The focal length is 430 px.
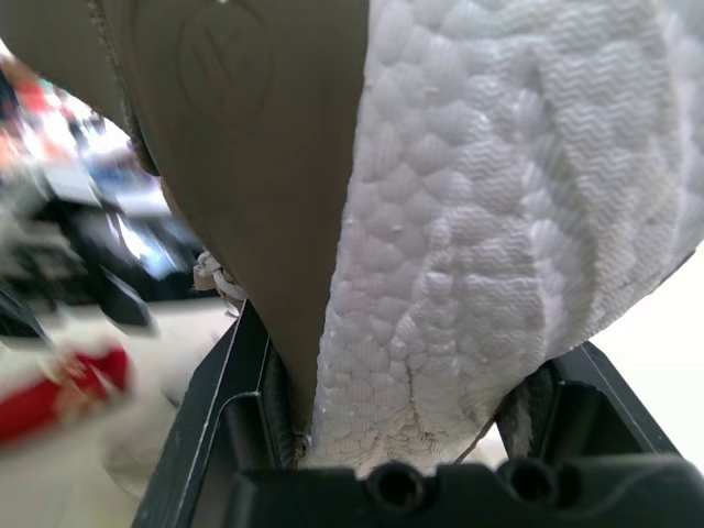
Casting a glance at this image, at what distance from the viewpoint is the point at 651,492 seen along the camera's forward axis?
0.165ft

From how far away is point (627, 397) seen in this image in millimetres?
62

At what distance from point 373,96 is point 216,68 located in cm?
2.2

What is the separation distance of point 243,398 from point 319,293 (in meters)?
0.019

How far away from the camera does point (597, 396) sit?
0.204 feet

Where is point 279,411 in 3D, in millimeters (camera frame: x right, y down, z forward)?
(-12, 25, 72)

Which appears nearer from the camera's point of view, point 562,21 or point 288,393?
point 562,21

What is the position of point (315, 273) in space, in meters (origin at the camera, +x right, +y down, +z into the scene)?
(-0.005, 0.002, 0.062)

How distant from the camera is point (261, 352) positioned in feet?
0.229

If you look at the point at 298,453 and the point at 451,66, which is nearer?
the point at 451,66

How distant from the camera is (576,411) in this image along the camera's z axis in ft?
0.209

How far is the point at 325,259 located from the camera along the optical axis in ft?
0.200

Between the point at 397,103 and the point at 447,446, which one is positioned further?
the point at 447,446

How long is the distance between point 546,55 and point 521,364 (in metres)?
0.042

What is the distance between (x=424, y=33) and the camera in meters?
0.054

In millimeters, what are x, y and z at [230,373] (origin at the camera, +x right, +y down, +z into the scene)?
(-19, 17, 67)

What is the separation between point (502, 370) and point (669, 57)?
0.156 ft

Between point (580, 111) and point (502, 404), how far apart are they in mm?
50

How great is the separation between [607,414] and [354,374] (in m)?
0.037

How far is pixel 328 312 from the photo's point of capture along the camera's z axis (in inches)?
2.42

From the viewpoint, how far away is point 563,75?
0.181 ft
